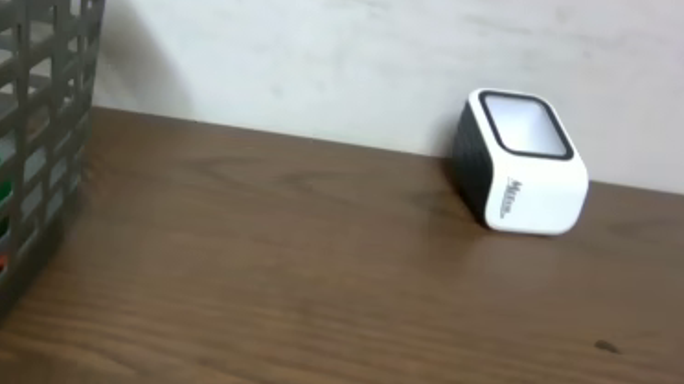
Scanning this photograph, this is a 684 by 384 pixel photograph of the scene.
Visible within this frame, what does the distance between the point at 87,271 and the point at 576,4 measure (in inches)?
19.33

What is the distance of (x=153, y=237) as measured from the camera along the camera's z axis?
405 mm

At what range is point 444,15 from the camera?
582 mm

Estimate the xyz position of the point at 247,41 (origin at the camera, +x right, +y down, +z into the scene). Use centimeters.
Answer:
(-9.3, -14.5, 57.5)

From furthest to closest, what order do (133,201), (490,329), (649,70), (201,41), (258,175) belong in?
(649,70) → (201,41) → (258,175) → (133,201) → (490,329)

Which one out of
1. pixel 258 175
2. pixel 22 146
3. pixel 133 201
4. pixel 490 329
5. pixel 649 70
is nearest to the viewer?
pixel 22 146

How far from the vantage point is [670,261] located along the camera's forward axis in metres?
0.547

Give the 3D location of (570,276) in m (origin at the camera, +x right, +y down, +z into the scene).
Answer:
(0.174, 0.066, 0.487)

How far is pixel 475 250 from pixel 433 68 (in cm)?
20.4

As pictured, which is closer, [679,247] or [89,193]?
[89,193]

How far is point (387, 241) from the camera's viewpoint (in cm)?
47.1

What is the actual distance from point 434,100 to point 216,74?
8.70 inches

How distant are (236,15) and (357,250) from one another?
0.262 metres

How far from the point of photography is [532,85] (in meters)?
0.624

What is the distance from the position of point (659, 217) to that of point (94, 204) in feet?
1.734

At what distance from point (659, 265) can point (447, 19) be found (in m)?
0.283

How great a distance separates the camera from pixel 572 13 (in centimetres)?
59.2

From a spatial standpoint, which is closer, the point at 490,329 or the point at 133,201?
the point at 490,329

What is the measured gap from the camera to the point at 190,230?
16.62 inches

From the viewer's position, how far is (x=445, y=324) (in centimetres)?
39.8

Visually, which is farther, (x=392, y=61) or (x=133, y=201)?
(x=392, y=61)

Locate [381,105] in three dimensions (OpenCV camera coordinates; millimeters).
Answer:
(37, -87, 621)

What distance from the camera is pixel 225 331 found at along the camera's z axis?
0.342m
